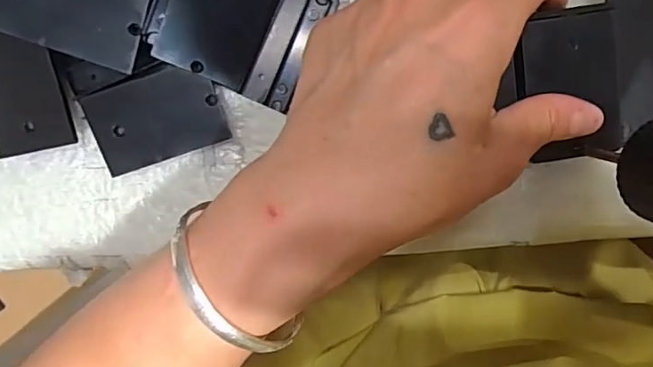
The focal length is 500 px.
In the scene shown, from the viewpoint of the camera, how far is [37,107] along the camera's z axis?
0.228 meters

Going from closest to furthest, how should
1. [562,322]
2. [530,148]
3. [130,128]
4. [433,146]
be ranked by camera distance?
[433,146]
[530,148]
[130,128]
[562,322]

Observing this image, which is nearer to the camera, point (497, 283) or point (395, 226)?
point (395, 226)

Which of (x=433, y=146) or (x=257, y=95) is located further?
(x=257, y=95)

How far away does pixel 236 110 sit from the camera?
8.94 inches

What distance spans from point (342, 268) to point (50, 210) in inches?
6.20

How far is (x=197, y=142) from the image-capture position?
22.7cm

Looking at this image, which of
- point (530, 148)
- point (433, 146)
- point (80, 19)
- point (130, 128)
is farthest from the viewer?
point (130, 128)

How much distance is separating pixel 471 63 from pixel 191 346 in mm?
120

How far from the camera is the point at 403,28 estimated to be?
0.150 meters

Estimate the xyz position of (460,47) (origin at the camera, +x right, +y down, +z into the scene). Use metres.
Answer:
(0.040, -0.040, 0.143)

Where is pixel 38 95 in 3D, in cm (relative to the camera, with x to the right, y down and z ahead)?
(-11.8, -3.7, 22.6)

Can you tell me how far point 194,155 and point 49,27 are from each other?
7.2 cm

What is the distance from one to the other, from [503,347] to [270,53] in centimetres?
19.6

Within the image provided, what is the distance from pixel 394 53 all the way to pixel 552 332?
7.41 inches

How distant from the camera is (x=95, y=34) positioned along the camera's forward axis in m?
0.209

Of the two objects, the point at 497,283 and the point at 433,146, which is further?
the point at 497,283

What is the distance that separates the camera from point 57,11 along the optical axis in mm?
206

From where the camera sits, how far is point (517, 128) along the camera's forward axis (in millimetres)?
166

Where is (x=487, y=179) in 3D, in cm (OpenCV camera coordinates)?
(5.2, -0.1, 15.4)

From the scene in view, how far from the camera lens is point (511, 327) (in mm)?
267

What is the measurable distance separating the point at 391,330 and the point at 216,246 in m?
0.157

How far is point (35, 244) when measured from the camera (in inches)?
9.81
